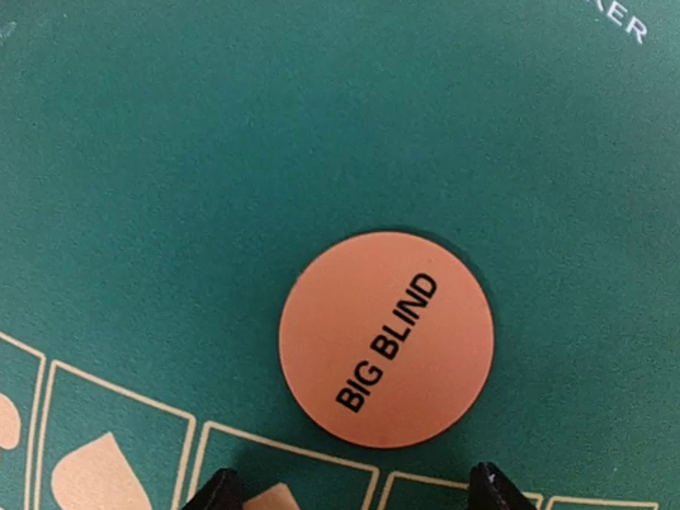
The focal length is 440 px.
[request] quick q: point (265,169) under 7 cm from the cam?
[reply] No.
[request] I want to know how far point (449,392) is from the camera. Give it in cm.
[reply] I'd say 9.6 cm.
[request] Guess how far point (391,402) is from the lens. Give it in cm.
[reply] The depth is 9.6 cm.
